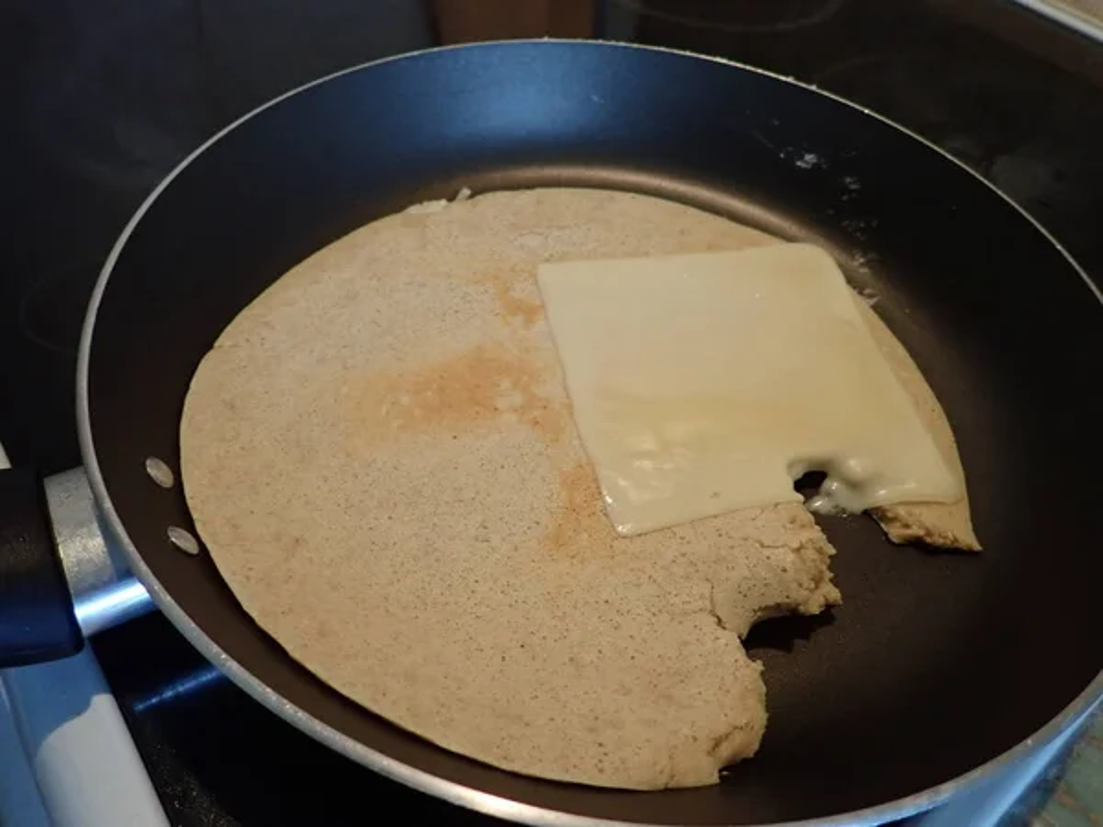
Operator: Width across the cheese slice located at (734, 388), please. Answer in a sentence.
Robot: Edge to edge, the cheese slice located at (734, 388) spans 0.074 m.
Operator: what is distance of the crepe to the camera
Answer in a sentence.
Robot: The distance from the camera to the crepe is 0.377 m.
